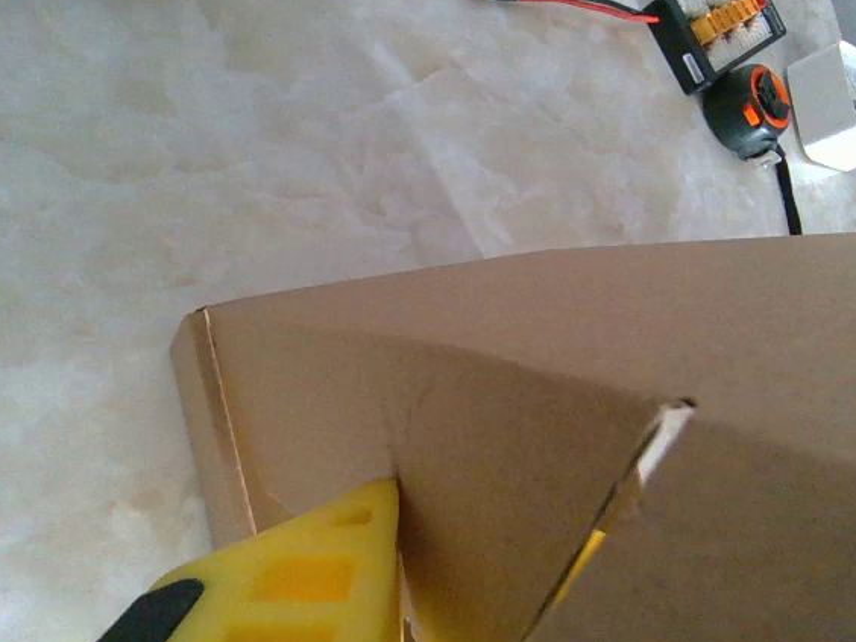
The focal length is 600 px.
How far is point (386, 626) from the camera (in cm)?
6.1
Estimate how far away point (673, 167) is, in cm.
38.4
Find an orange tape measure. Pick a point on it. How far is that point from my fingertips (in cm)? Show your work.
Where the fingertips would meet: at (442, 521), depth ≈ 9.4 cm
Orange tape measure: at (753, 99), depth ≈ 38.8 cm
Ahead = object depth - fingertip depth = 38.8 - 9.4 = 29.4 cm
Right of the fingertips ≈ 20.6 cm
Down from the fingertips ≈ -16.8 cm
Straight-line distance = √(ahead² + right² + down²) = √(29.4² + 20.6² + (-16.8)²) = 39.6 cm
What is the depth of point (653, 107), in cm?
38.7
